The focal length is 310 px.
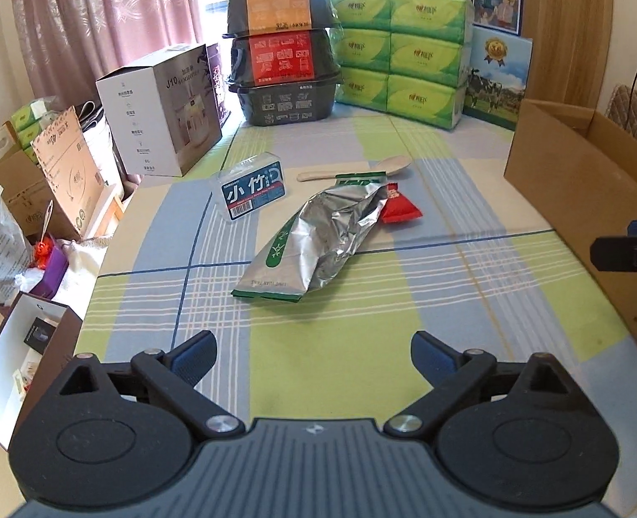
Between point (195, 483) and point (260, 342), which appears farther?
point (260, 342)

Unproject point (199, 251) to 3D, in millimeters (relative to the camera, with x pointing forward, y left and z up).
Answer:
(325, 130, 8)

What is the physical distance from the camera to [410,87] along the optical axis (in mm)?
486

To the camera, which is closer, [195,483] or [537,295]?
[195,483]

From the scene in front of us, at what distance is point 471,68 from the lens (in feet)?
1.583

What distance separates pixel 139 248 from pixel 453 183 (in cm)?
41.4

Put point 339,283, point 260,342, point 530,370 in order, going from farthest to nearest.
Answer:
point 339,283 > point 260,342 > point 530,370

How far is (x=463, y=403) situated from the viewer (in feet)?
0.228

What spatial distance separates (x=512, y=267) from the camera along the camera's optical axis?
0.948 ft

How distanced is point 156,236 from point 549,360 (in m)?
0.389

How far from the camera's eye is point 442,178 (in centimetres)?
40.0

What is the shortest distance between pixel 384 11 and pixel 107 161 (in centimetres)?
130.7

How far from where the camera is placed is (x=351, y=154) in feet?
1.472

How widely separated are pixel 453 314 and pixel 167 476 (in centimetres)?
26.2

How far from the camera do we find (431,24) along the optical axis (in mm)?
382

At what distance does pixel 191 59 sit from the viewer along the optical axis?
366mm

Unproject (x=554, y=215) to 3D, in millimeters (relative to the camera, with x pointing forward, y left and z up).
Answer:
(315, -303, 56)

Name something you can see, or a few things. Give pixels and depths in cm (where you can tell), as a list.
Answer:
- blue-labelled clear box [252, 189]
- pale spoon [392, 165]
- red packet [398, 207]: 32.9 cm
- grey box [161, 117]: 35.8 cm
- open cardboard box [572, 188]: 27.2 cm
- crumpled silver foil bag [317, 238]: 27.7 cm
